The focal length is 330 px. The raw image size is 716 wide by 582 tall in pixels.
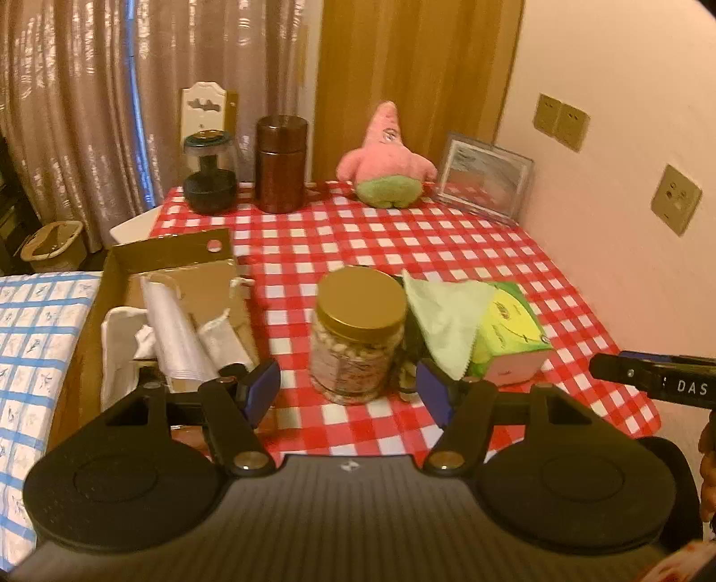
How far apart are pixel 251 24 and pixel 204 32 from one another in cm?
22.0

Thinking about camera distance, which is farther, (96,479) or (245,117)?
(245,117)

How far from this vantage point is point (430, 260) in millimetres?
611

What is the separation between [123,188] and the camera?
4.770 feet

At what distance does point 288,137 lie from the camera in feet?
1.961

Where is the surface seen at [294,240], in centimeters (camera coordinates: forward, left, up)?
(62.3, 10.2, 8.2)

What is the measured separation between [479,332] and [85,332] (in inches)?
38.33

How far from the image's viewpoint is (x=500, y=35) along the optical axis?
0.609 metres

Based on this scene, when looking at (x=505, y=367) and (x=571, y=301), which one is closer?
(x=505, y=367)

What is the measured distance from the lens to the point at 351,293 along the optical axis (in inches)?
13.22

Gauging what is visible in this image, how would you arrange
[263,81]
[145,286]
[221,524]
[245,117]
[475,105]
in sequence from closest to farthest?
1. [221,524]
2. [145,286]
3. [475,105]
4. [263,81]
5. [245,117]

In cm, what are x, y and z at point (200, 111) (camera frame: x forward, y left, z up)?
(108.0, 57.5, 67.0)

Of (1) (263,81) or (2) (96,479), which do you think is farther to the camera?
(1) (263,81)

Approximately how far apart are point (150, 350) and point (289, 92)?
1.404 metres

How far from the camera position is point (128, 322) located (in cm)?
31.7

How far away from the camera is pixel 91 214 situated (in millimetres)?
1490

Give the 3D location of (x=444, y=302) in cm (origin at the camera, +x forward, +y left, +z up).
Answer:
(43.4, -12.8, -2.4)

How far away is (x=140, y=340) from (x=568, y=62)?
3.040 feet

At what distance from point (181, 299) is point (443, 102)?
742 millimetres

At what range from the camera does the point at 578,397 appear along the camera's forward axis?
1.283 feet

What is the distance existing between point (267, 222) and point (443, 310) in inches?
15.94

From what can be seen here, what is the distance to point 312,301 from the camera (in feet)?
1.685

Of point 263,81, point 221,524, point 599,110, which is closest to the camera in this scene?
point 221,524
